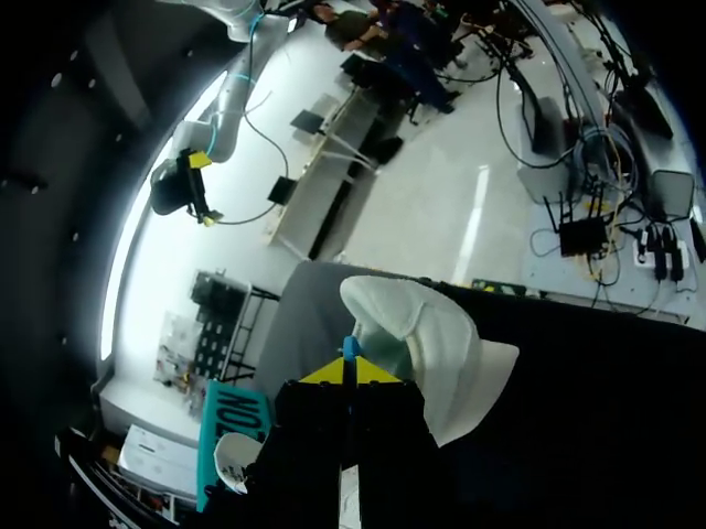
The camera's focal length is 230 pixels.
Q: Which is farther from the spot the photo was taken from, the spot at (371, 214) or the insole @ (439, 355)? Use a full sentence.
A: Of the two, the spot at (371, 214) and the insole @ (439, 355), the farther is the spot at (371, 214).
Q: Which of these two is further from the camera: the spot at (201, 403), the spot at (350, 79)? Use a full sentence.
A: Between the spot at (201, 403) and the spot at (350, 79), the one lying at greater depth is the spot at (350, 79).
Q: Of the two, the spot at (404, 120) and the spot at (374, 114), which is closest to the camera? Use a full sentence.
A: Of the spot at (404, 120) and the spot at (374, 114), the shallower in depth is the spot at (404, 120).
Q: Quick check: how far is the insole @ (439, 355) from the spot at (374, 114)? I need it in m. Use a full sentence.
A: The distance from the insole @ (439, 355) to the spot at (374, 114) is 4.03 meters.
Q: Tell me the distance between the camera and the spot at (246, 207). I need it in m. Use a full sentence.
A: Judging by eye, the spot at (246, 207) is 2.64 meters from the camera.
